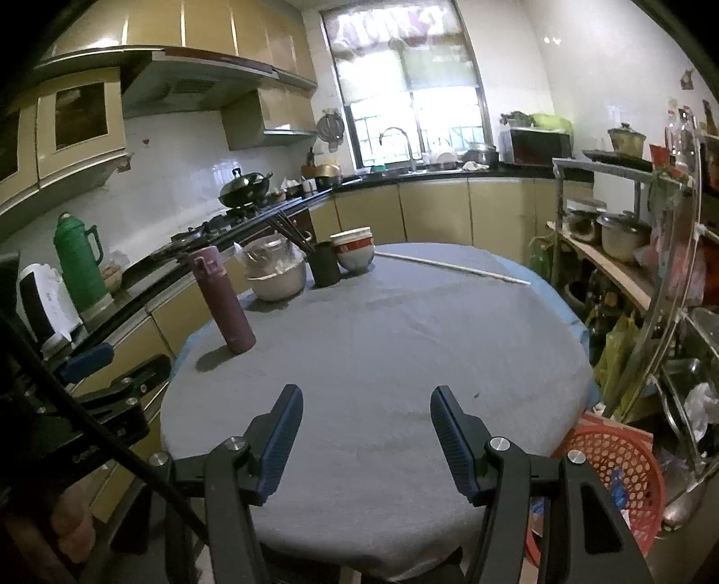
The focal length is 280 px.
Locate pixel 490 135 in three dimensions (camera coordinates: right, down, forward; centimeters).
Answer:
(98.1, -139.2, 163.5)

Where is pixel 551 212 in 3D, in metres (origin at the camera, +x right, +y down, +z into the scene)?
(1.138, -0.622, 1.303)

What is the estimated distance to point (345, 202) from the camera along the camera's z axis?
164.2 centimetres

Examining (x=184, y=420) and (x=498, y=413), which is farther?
(x=184, y=420)

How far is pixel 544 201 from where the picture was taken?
127.8 centimetres

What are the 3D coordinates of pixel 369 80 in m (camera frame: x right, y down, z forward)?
(0.047, -1.870, 1.601)

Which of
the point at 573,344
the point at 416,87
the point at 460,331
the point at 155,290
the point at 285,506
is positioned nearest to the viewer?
the point at 285,506

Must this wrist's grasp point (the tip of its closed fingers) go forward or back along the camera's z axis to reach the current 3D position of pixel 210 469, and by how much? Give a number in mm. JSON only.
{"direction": "back", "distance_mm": 68}

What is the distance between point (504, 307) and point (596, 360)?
61.1 cm

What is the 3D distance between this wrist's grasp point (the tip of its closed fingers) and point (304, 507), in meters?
0.212

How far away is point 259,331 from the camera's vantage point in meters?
0.581

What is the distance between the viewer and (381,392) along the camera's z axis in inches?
14.60

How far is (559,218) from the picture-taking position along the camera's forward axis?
0.844 m

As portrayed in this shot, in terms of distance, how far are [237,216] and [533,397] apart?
1.322 m

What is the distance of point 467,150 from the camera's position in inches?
62.79

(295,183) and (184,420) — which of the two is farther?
(295,183)

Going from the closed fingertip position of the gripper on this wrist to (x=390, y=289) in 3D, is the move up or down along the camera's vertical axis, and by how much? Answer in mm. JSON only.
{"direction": "up", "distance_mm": 95}

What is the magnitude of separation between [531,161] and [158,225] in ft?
7.039

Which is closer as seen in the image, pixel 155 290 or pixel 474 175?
pixel 155 290

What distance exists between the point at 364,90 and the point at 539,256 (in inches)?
71.28

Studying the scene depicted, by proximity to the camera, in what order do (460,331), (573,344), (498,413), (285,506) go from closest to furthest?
(285,506) < (498,413) < (573,344) < (460,331)

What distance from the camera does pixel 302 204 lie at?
130.3cm

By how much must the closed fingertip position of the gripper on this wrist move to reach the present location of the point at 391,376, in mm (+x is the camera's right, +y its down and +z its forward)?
(40, 52, 265)

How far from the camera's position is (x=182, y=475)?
0.060 m

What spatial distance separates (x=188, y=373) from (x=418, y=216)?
1488 millimetres

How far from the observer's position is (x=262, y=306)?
0.692m

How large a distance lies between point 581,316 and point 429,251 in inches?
24.84
